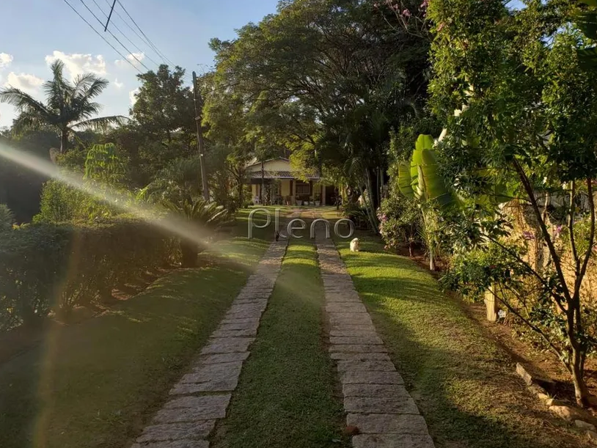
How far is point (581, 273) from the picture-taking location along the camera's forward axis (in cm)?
342

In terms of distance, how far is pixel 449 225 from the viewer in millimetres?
4087

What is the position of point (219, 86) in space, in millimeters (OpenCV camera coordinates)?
(-3690, -6458, 19250)

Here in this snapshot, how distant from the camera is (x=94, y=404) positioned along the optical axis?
3.54 m

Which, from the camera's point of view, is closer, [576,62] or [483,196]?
[576,62]

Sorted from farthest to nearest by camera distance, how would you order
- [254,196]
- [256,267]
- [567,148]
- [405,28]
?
[254,196], [405,28], [256,267], [567,148]

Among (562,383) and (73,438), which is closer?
(73,438)

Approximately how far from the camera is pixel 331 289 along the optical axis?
8092mm

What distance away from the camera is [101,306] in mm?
6658

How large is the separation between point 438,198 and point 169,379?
3.28 meters

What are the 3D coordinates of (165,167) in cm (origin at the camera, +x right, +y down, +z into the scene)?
(-743, -315, 2297)

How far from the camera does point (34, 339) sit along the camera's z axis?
4900 millimetres

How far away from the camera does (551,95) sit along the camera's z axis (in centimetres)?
315

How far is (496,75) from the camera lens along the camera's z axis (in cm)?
334

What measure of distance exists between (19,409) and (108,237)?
3.56 m

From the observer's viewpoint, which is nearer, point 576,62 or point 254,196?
point 576,62

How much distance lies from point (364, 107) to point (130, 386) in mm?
13167

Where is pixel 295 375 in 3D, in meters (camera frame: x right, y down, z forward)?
(-0.03, 1.51, 4.12)

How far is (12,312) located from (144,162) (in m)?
24.8

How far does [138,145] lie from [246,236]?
1596 centimetres

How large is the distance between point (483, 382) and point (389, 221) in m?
8.50

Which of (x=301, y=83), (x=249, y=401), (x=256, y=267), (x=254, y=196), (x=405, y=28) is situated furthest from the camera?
(x=254, y=196)

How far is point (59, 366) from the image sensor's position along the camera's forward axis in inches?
162
